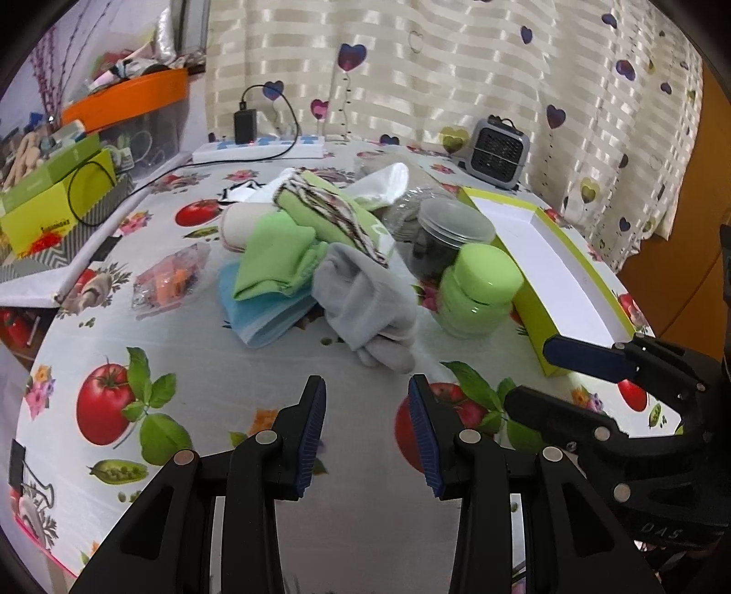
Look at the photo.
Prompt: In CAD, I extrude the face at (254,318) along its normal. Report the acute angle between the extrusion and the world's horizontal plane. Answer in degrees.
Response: 61°

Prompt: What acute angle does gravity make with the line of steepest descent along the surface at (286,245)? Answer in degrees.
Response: 86°

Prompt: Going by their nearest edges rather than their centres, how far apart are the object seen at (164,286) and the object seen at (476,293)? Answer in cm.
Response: 20.0 cm

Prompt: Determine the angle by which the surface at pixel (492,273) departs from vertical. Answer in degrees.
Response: 84°

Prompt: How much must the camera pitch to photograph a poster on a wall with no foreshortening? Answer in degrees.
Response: 45°

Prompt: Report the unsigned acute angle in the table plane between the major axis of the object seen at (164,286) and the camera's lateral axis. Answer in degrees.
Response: 72°

